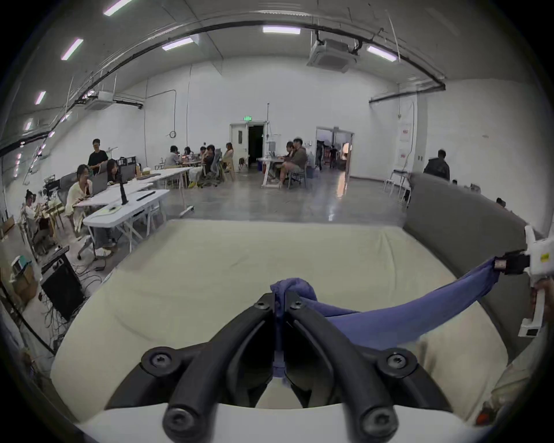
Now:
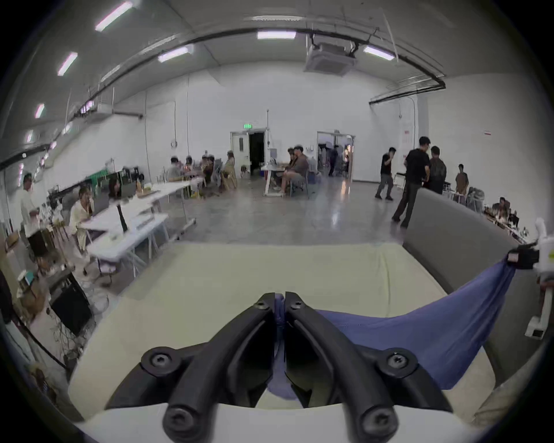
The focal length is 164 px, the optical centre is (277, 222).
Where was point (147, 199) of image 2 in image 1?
[146, 180]
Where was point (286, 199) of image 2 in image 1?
[284, 190]
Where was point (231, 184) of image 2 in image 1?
[229, 175]
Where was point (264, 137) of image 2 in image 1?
[264, 130]
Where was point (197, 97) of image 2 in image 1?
[198, 88]
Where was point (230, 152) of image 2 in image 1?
[229, 144]
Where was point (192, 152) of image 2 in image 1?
[190, 143]
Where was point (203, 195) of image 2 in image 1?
[200, 186]
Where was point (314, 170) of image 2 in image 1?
[312, 164]
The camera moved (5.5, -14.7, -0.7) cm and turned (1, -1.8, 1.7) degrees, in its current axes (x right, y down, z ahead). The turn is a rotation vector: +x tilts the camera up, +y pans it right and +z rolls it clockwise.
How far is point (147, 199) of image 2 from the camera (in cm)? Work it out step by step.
Same point in image 1: (146, 180)
Lens distortion: too large to triangulate
Estimated depth ≈ 156.4 cm
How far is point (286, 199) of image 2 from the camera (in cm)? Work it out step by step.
Same point in image 1: (284, 190)
Lens distortion: small
Corrected for the turn = (284, 190) rotated by (-1, 1.8, -1.7) degrees = (288, 193)
Parallax in y = 193 - 199 = -6 px, too small to triangulate
Estimated depth ≈ 408.7 cm
